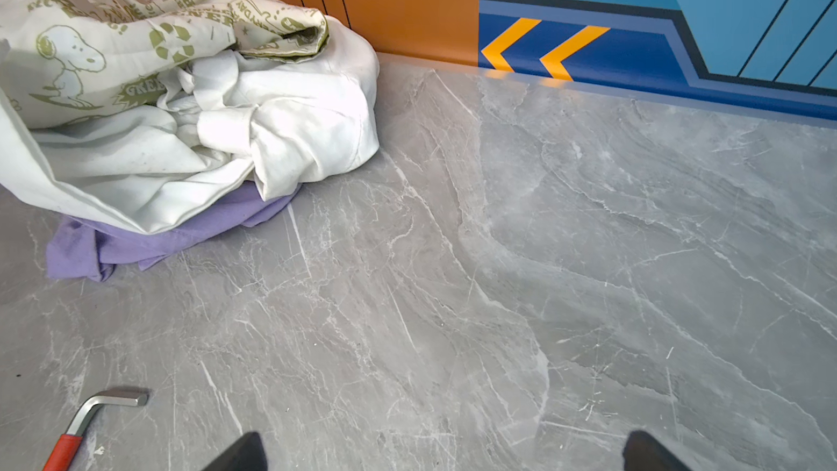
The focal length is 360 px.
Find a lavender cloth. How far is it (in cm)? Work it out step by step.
Position in the image: (88, 247)
Edge pixels: (46, 256), (280, 211)
Span in the image = sqrt((280 - 46)**2 + (256 - 211)**2) = 238 px
Actual span ~ 23.8 cm
Depth = focal length * actual span / span in the image = 360 * 23.8 / 238 = 36.0 cm
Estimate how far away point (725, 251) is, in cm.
33.9
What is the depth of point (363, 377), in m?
0.307
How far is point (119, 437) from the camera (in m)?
0.297
